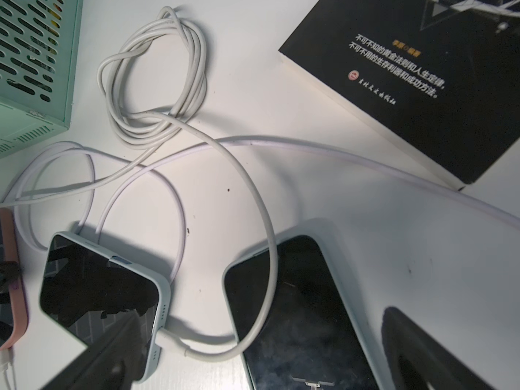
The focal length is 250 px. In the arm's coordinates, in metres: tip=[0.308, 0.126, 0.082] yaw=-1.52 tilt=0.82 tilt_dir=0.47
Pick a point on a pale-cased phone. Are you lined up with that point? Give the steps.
Pale-cased phone: pixel (310, 293)
Going straight down, the gripper lands at: (296, 293)
Offset right in the image ≈ 0.008 m
Offset up in the image ≈ 0.001 m
Image right, in the arm's axes = (cos(yaw), sin(yaw)) = (cos(-1.52), sin(-1.52)) = (0.051, -0.999)
Image up, in the arm's axes = (-sin(yaw), cos(yaw)) = (0.999, 0.051)
Move = offset right × image right + offset up × image up = 0.008 × (0.051, -0.999) + 0.001 × (0.999, 0.051) = (0.001, -0.008) m
New position = tip + move = (0.308, 0.126) + (0.001, -0.008) = (0.309, 0.118) m
Length of the move = √(0.001² + (-0.008)²) = 0.008 m
Lined up (within 0.02 m)? 0.008 < 0.02, so yes
